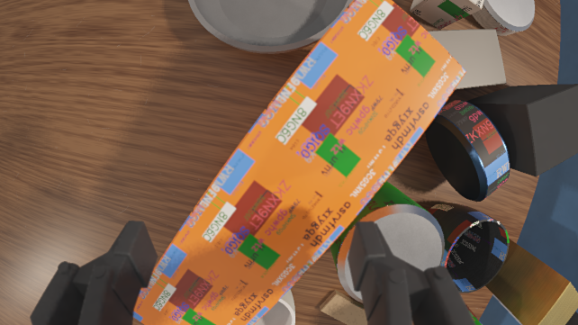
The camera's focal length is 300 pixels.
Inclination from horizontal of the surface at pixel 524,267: 90 deg
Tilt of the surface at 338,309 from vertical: 90 deg
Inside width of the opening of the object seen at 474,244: 6.6 cm
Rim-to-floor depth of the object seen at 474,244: 6.8 cm
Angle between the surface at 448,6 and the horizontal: 90 deg
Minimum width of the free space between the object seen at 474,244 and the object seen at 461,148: 0.7 cm
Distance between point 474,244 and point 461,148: 12.3 cm
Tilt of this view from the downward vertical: 9 deg
